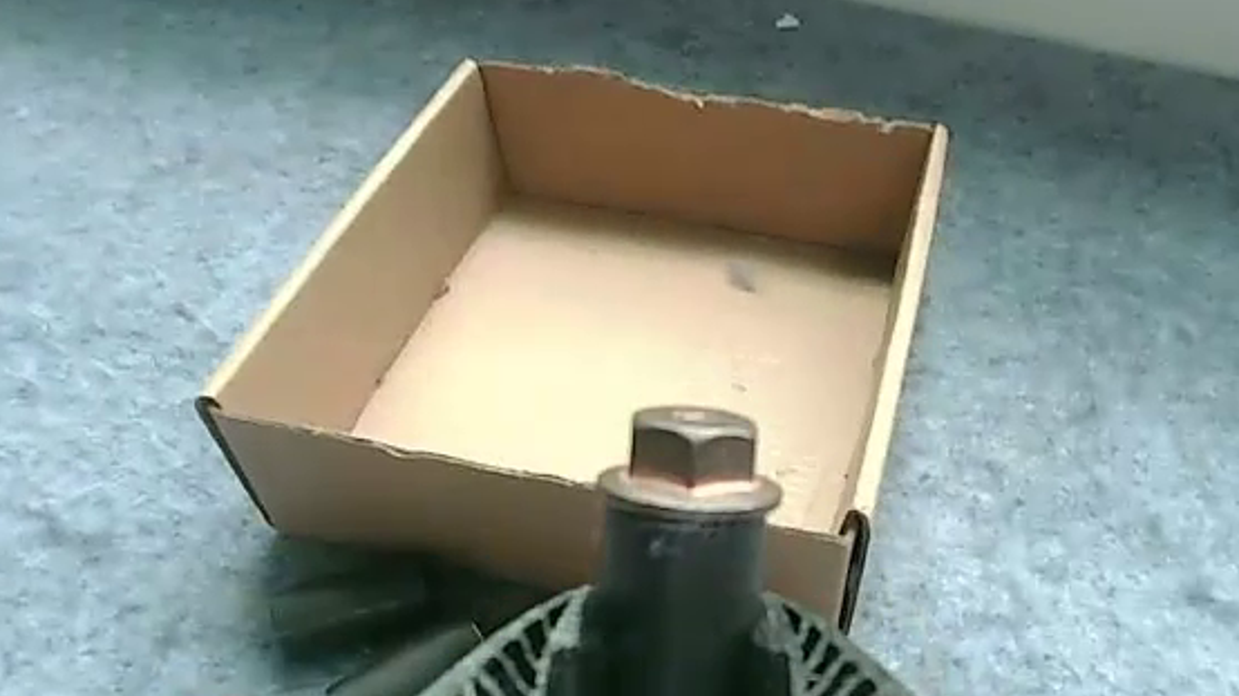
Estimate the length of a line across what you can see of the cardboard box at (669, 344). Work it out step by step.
True size: about 14.9 cm
Edge pixels: (287, 283), (899, 382)
Size in pixels = sqrt((899 - 287)^2 + (382 - 283)^2) = 620 px
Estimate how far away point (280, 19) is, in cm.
43.3
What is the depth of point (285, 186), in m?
0.357
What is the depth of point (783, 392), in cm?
29.4
